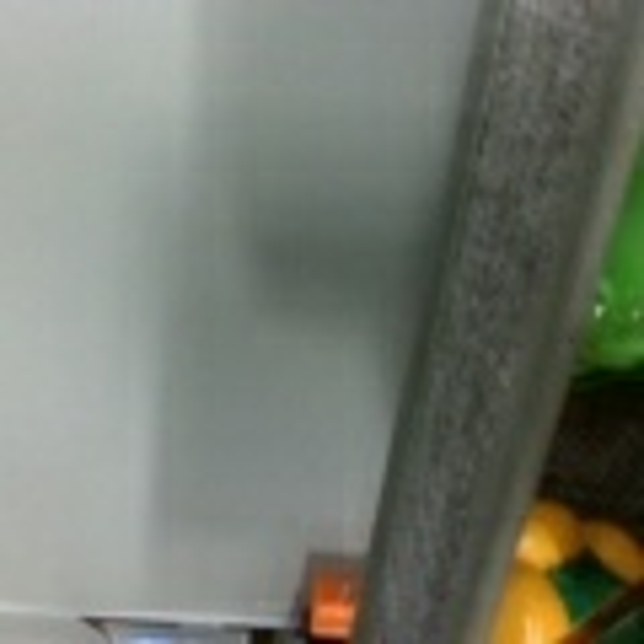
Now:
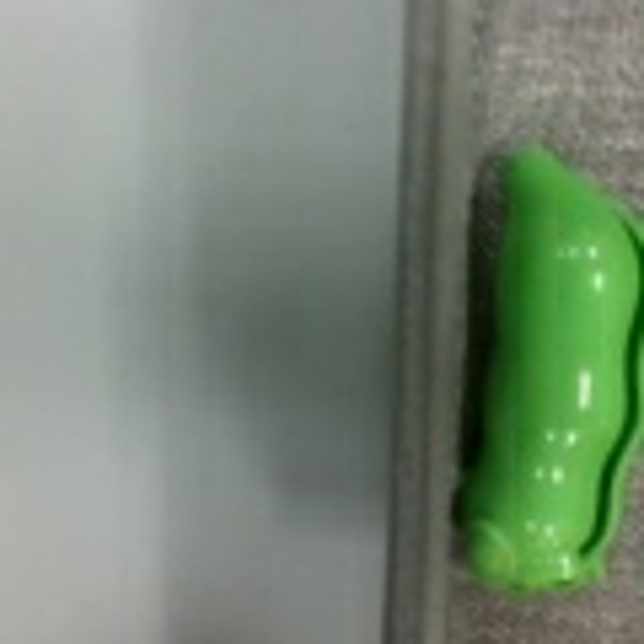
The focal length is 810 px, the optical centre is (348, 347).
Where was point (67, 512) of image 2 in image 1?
out of view
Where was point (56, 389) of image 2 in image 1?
out of view
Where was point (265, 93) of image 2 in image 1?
out of view
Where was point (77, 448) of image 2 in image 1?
out of view
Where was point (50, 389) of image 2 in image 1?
out of view
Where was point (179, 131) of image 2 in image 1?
out of view
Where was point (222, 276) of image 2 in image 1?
out of view
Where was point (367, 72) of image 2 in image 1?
out of view
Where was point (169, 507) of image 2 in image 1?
out of view
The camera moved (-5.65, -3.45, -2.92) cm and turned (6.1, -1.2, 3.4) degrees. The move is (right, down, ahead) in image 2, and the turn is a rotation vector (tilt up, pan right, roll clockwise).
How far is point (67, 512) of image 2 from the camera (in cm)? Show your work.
Match in image 1: out of view, so can't triangulate
Depth by eye ≈ 27.6 cm
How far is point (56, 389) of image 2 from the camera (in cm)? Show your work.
Match in image 1: out of view, so can't triangulate
Depth by eye ≈ 26.1 cm
